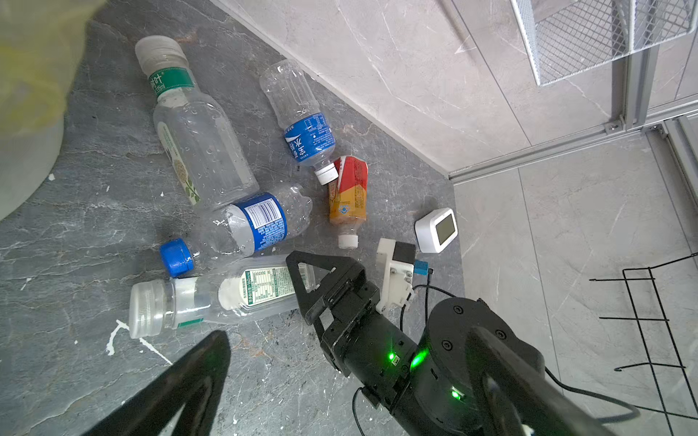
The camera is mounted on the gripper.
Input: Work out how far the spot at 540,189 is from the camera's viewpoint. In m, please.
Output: 0.689 metres
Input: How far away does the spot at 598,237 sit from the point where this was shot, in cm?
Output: 58.6 centimetres
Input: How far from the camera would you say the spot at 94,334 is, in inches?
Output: 7.8 inches
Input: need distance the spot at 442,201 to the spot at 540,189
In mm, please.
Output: 265 millimetres
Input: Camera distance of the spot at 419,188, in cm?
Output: 64.0 centimetres
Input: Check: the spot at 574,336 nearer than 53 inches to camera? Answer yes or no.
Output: Yes
